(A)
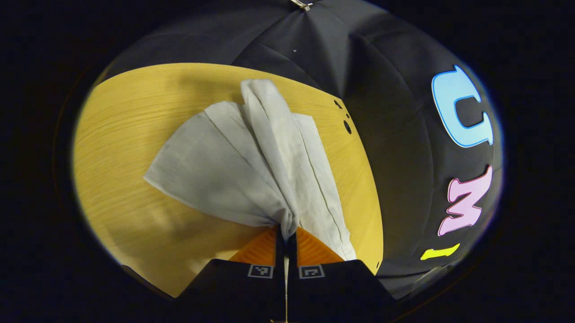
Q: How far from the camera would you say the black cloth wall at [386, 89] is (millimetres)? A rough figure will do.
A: roughly 329mm
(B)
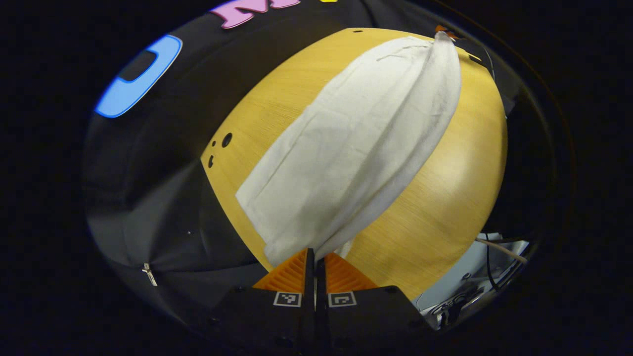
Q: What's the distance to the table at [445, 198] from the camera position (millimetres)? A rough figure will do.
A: roughly 154mm
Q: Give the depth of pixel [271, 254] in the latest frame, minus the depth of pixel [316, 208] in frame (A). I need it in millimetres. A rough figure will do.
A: 56mm
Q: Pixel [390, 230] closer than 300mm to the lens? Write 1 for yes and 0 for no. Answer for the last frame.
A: 1
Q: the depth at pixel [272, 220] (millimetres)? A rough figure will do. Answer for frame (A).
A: roughly 126mm
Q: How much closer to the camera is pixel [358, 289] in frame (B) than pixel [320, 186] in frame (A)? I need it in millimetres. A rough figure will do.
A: 125mm
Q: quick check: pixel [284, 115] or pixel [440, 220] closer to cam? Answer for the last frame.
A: pixel [440, 220]
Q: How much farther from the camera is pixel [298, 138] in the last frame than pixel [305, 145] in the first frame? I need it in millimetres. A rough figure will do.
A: 78mm
